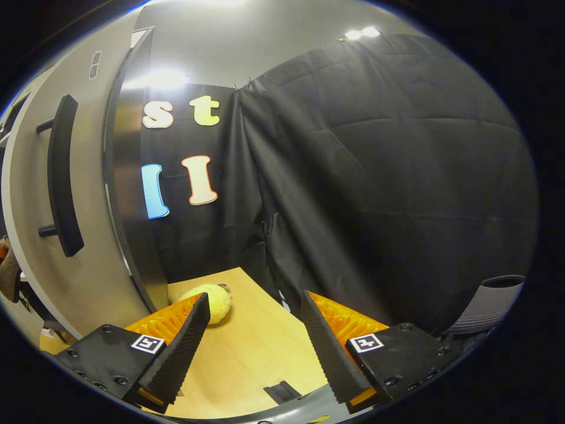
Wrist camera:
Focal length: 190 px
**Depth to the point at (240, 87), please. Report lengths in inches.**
41.4 inches

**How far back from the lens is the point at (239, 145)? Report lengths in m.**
1.021 meters

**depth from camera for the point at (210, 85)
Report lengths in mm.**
944 millimeters

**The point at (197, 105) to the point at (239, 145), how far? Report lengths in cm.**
41.1 centimeters

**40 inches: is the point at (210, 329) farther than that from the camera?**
nope

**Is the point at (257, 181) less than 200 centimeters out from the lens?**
yep

